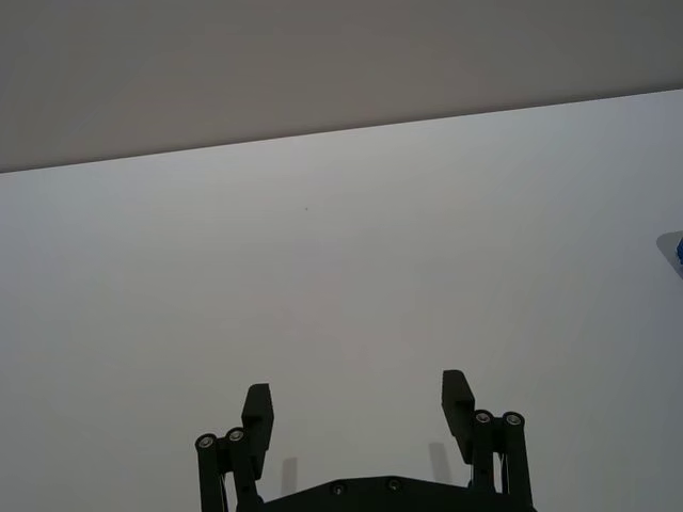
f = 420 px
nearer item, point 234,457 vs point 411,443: Point 234,457
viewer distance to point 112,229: 38.1 centimeters
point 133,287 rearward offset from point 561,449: 11.3 centimeters
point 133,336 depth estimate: 30.2 centimeters
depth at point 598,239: 31.5 centimeters
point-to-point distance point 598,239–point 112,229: 40.8 centimeters
